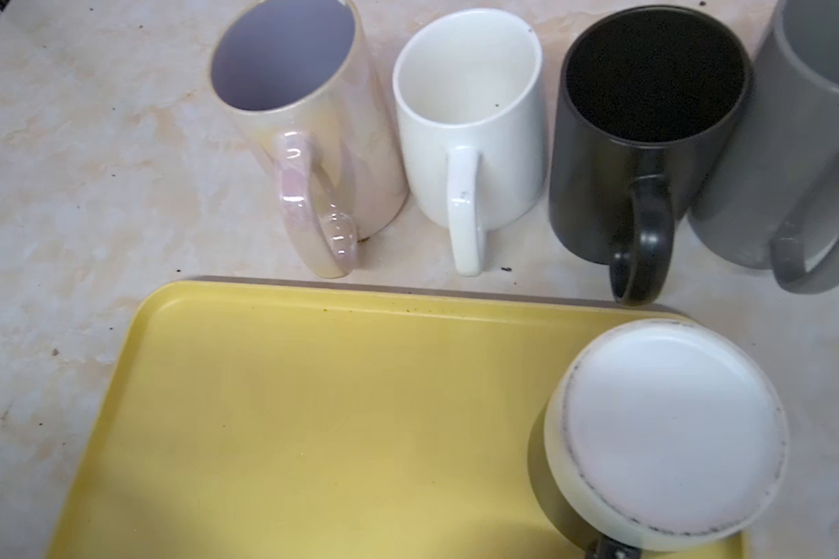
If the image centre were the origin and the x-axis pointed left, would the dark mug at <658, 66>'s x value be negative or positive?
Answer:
negative
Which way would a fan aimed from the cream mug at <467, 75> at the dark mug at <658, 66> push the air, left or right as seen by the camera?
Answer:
right
